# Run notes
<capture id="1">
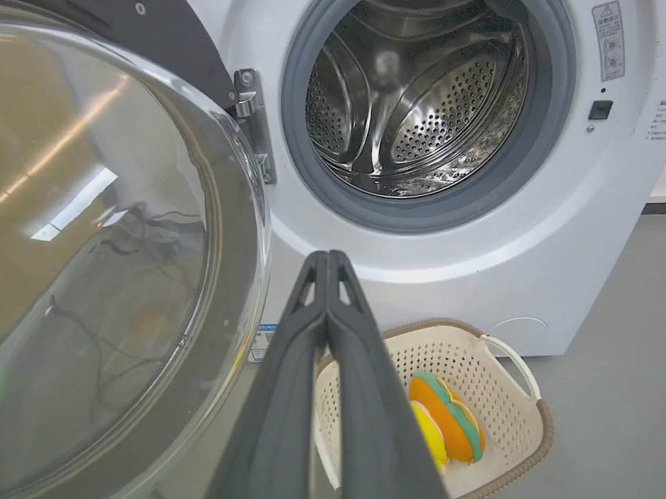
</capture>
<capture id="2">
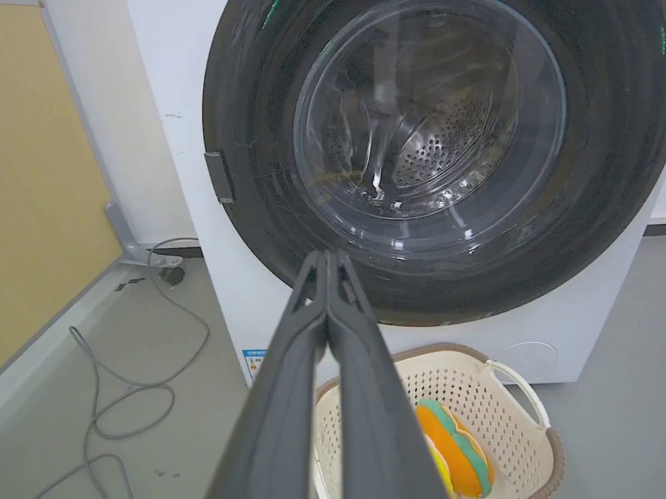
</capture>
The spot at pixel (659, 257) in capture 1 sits 34 inches from the camera.
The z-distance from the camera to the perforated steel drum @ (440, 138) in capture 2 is 17 inches.
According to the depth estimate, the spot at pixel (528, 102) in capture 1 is 16 inches from the camera.
